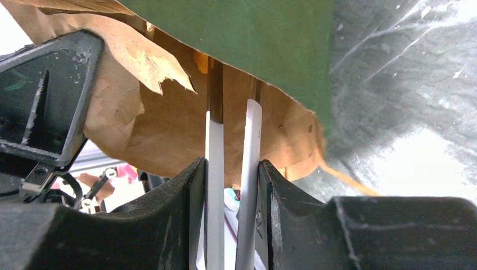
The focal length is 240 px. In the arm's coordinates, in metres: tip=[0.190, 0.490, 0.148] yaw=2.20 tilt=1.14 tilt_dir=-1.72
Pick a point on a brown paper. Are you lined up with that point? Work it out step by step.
Brown paper: at (154, 139)
Where the gripper would land if lowered straight down: (362, 139)
Offset right in the picture ≈ -0.085 m
Offset up in the picture ≈ 0.004 m
Picture right, in the arm's axes = (cos(yaw), sin(yaw)) = (cos(2.20), sin(2.20)) = (-0.589, 0.808)
Picture up, in the arm's axes = (-sin(yaw), cos(yaw)) = (-0.808, -0.589)
Move = offset right × picture right + offset up × picture up = -0.085 × (-0.589, 0.808) + 0.004 × (-0.808, -0.589) = (0.047, -0.071) m
New position = tip + move = (0.190, 0.490) + (0.047, -0.071) = (0.237, 0.419) m
Distance to move = √(0.047² + (-0.071)²) = 0.085 m
Lined up (within 0.02 m)? 0.085 ≥ 0.02, so no
